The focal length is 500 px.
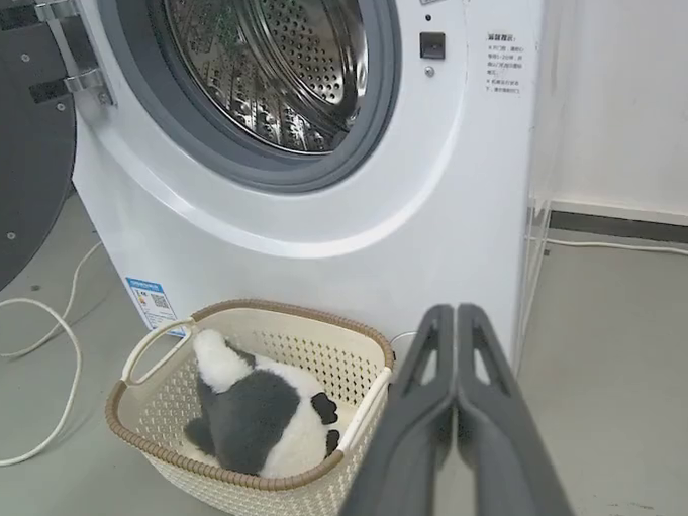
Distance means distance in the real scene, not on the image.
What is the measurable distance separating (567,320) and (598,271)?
6.47 inches

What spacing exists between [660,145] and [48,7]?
36.06 inches

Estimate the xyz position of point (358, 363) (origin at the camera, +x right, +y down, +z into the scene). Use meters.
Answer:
(0.019, 0.138, 0.653)

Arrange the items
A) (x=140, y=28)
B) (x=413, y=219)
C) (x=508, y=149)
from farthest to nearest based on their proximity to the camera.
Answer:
(x=140, y=28) > (x=413, y=219) > (x=508, y=149)

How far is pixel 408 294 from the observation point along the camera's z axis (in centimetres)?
58.5

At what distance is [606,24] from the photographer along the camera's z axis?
783 millimetres

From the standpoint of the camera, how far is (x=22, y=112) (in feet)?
1.916

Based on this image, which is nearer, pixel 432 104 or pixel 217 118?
pixel 432 104

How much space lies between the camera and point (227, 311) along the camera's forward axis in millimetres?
705

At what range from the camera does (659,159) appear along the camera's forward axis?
0.845 meters

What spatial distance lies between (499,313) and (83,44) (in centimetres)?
54.8

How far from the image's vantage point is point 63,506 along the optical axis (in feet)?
2.182

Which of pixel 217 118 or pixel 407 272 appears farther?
pixel 217 118

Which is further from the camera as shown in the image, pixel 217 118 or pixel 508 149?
pixel 217 118

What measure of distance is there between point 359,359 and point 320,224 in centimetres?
18.3

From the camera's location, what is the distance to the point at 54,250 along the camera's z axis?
4.081 feet

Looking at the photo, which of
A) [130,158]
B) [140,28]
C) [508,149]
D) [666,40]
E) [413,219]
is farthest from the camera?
[666,40]

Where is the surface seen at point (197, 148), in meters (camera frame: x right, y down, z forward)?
(-0.167, -0.127, 0.632)

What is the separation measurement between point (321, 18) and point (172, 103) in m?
0.337

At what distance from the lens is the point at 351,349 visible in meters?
0.650

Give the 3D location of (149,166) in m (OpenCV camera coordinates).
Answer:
(-0.238, -0.114, 0.681)

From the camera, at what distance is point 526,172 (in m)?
0.439

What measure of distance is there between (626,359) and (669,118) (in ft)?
1.469
